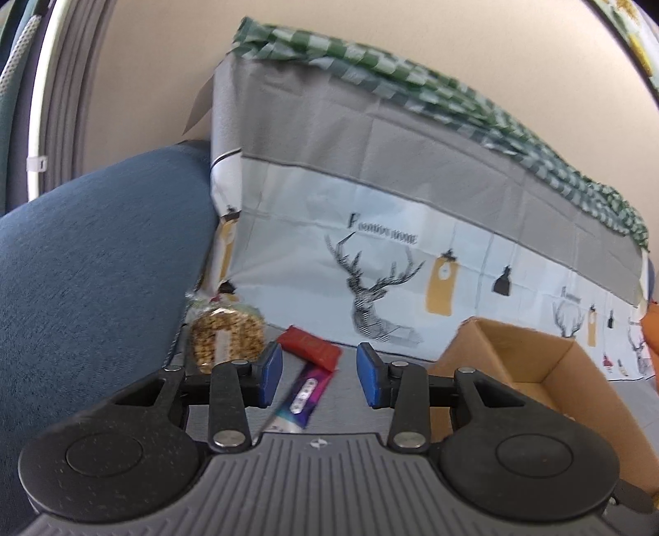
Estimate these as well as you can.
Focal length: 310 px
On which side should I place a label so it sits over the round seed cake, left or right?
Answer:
Left
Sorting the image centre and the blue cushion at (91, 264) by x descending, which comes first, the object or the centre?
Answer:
The centre
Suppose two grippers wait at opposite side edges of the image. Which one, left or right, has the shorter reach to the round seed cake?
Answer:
Left
